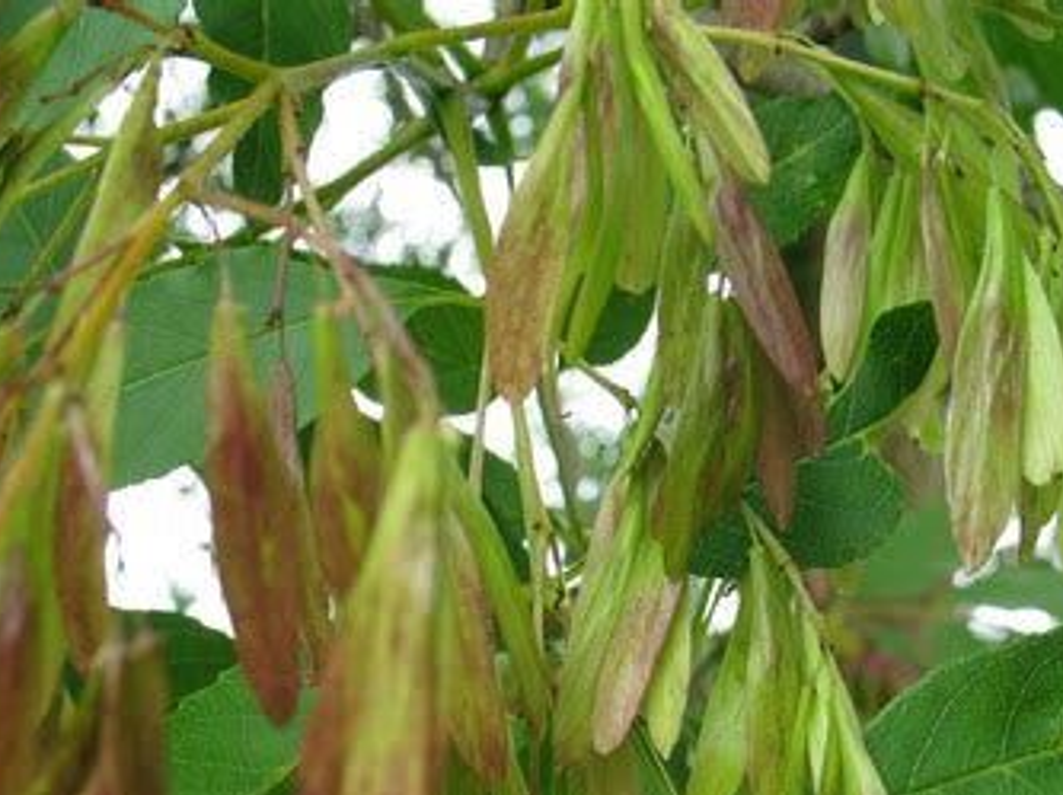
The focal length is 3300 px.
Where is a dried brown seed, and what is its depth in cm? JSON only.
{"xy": [253, 522], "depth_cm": 26.3}
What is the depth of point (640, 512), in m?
0.337
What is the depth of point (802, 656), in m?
0.338
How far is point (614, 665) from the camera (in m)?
0.329
